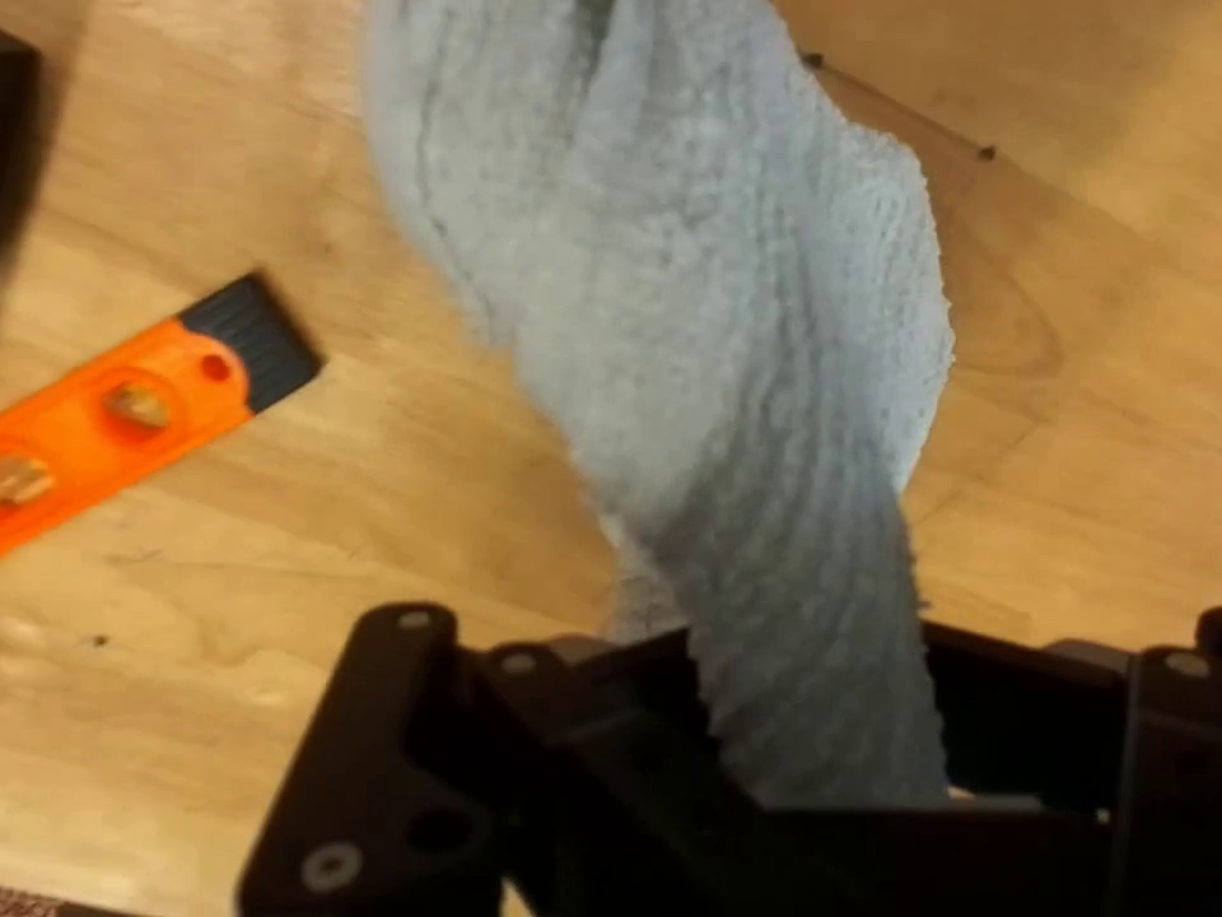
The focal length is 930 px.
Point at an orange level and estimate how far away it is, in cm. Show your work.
Pixel: (70, 445)
Edge pixels: (5, 410), (67, 520)
Size in the image = √((67 - 5)² + (520 - 410)²) = 126 px
Real size ≈ 4.3 cm
Depth = focal length · real size / size in the image = 930 · 4.3 / 126 = 31.7 cm
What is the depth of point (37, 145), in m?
0.289
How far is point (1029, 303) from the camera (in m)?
0.340
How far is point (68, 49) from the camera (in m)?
0.278
